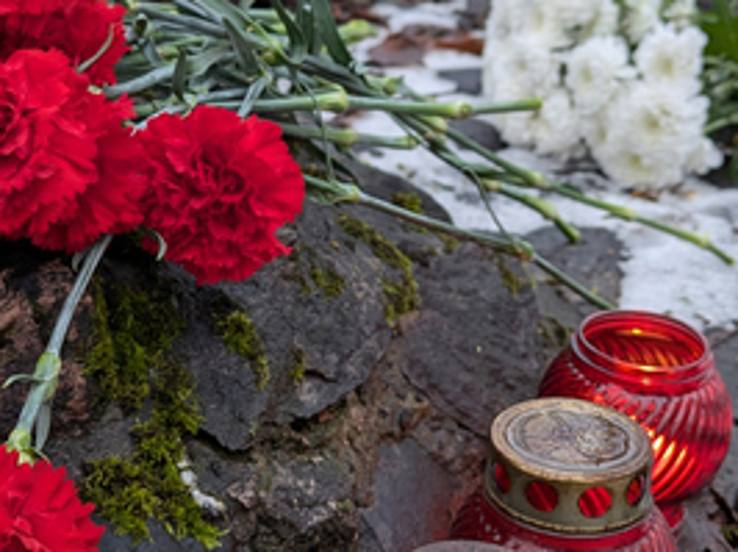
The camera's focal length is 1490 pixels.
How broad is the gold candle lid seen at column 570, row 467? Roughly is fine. Around 6 centimeters.
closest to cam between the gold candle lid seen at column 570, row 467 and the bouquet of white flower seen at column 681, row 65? The gold candle lid.
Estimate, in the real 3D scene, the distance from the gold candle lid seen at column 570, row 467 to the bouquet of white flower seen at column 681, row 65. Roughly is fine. Around 58 centimeters.
